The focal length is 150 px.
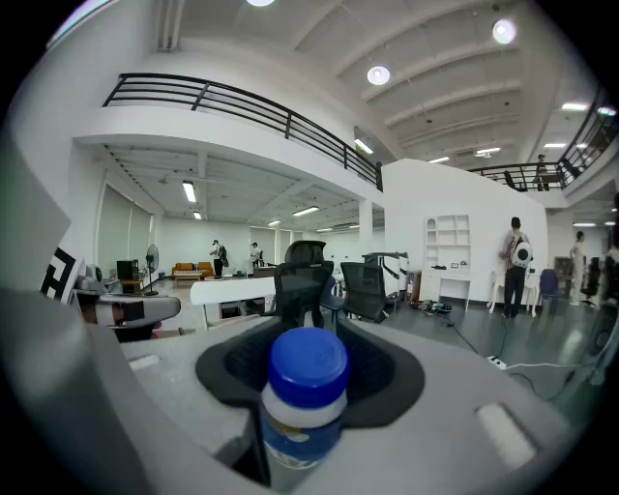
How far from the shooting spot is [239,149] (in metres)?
1.591

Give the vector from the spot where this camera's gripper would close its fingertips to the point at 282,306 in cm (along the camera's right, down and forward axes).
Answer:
(-17.4, 35.3, 83.6)

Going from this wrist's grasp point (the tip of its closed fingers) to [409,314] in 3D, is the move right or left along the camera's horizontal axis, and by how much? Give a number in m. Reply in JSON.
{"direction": "right", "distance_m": 1.720}

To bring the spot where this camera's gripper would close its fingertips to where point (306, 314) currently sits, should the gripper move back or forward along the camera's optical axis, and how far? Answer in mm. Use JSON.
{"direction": "forward", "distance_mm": 906}

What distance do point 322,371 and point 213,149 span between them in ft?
7.664

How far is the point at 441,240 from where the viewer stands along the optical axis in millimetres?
2541

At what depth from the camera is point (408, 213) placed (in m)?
3.178

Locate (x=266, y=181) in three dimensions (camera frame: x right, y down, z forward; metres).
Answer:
(-0.968, -1.475, 3.049)

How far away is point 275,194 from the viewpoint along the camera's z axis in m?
3.772

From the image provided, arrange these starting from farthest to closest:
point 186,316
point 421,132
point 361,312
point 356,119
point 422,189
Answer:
point 421,132 > point 356,119 > point 422,189 > point 186,316 > point 361,312

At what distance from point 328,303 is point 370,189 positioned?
303.9cm

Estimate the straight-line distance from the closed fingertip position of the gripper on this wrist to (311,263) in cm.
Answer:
85.1

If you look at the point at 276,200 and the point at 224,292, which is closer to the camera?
the point at 224,292

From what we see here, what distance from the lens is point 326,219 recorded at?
19.784 feet

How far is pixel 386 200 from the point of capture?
12.112ft

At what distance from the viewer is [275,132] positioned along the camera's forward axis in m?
2.075

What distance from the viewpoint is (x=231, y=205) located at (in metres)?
4.400

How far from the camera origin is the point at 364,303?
1.445m

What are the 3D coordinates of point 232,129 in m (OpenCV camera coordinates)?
(-1.010, -1.549, 1.479)

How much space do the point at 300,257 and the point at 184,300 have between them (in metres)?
3.995

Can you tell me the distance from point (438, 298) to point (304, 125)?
4321 mm

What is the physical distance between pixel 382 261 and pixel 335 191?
214.9 centimetres

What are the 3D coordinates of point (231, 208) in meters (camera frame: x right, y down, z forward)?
(-2.698, -1.341, 4.633)

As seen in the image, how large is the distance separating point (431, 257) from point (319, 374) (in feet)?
12.349

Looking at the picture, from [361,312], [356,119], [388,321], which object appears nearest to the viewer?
[361,312]

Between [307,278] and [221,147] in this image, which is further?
[221,147]

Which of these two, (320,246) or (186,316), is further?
(186,316)
